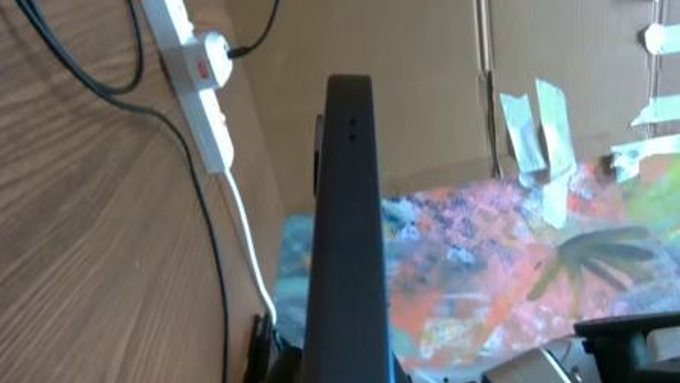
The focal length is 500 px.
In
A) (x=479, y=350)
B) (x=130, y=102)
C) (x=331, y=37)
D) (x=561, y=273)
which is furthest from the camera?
(x=479, y=350)

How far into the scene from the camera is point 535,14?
0.906 m

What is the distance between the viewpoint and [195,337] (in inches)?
17.31

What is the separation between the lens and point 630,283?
1196 mm

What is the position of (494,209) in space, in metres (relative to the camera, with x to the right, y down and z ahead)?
(0.332, 0.040, 1.084)

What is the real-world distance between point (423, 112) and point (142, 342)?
740 millimetres

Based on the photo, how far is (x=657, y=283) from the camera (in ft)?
3.937

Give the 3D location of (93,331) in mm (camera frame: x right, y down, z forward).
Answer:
(-148, 84, 288)

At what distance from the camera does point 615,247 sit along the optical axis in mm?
1149

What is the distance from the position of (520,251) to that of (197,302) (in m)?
0.868

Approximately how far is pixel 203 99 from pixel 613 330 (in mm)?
478

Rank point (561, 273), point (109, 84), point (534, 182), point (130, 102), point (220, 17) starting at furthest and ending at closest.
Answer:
point (561, 273)
point (534, 182)
point (220, 17)
point (130, 102)
point (109, 84)

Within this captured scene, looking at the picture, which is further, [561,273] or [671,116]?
[561,273]

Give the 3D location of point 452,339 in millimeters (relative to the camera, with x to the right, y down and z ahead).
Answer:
(278, 369, 1242)

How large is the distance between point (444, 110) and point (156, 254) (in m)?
0.705

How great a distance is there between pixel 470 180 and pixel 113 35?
31.47 inches

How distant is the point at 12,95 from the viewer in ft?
0.841

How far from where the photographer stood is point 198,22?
655mm

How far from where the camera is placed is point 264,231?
80.7 cm

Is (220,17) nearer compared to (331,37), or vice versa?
(220,17)

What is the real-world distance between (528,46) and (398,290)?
1.939 feet

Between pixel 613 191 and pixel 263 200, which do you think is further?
pixel 613 191

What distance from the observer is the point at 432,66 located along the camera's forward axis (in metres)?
0.931
